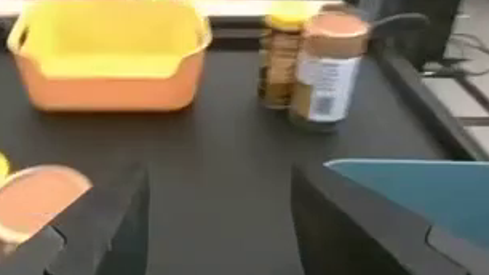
Set the gripper width for the wider tan-topped jar near (x=334, y=37): how wide is it? Reply in plain English. -> A gripper closing on the wider tan-topped jar near (x=334, y=37) needs an opening of about 0.057 meters.
What's your best estimate of how long the wider tan-topped jar near (x=334, y=37) is? Reply in plain English. -> The longest side of the wider tan-topped jar near (x=334, y=37) is approximately 0.118 meters.
